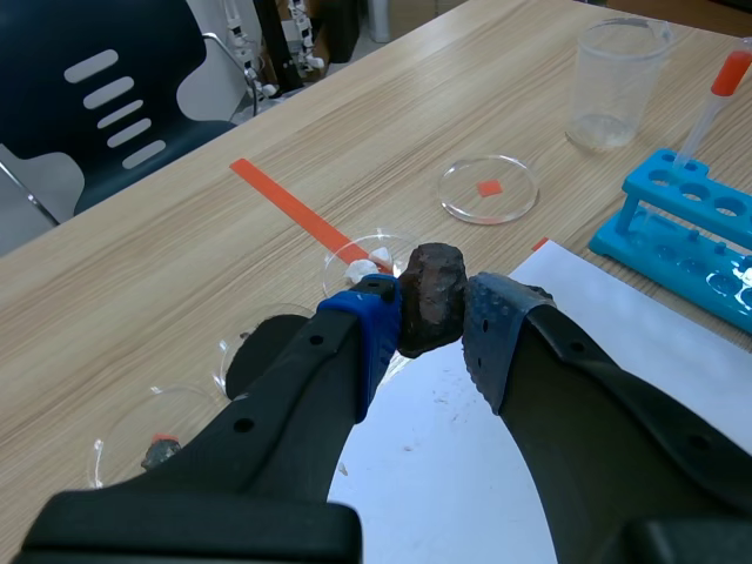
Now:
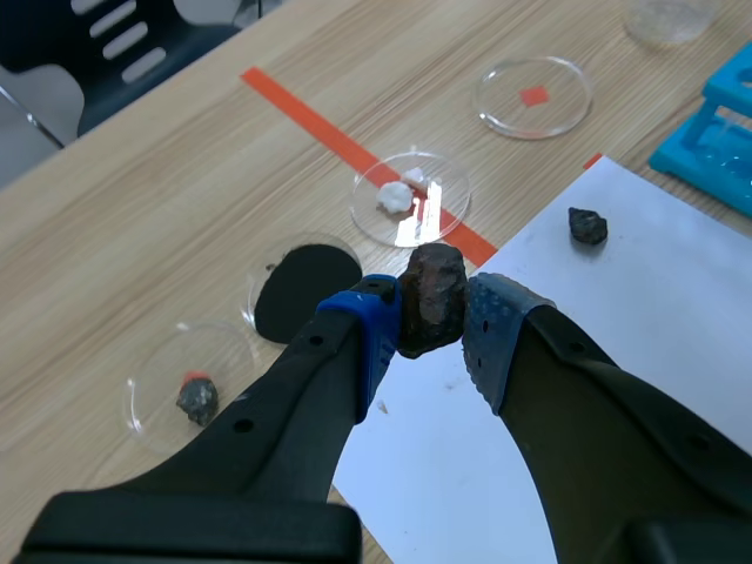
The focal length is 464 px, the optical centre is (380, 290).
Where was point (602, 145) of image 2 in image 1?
[548, 231]
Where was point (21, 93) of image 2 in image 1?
[25, 176]
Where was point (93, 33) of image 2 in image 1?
[100, 126]
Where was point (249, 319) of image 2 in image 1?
[220, 383]
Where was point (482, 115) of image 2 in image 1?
[443, 204]
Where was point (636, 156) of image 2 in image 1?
[577, 241]
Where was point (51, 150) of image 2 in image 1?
[46, 228]
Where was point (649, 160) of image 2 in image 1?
[588, 244]
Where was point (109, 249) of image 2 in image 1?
[92, 316]
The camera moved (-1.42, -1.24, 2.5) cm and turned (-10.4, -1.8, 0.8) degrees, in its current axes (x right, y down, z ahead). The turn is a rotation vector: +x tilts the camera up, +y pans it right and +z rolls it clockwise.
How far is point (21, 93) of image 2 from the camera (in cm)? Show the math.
In image 1: (25, 176)
Lens distortion: small
With the camera's turn undone = (25, 176) rotated by (10.4, 1.8, -0.8) degrees = (24, 91)
Parallax in x = 24 − 21 = 3 px, too small to triangulate
Depth ≈ 83.5 cm
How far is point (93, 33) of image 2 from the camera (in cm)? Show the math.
In image 1: (100, 126)
Lens distortion: small
With the camera's turn undone = (100, 126) rotated by (10.4, 1.8, -0.8) degrees = (94, 32)
Parallax in x = 94 − 93 = 1 px, too small to triangulate
Depth ≈ 83.1 cm
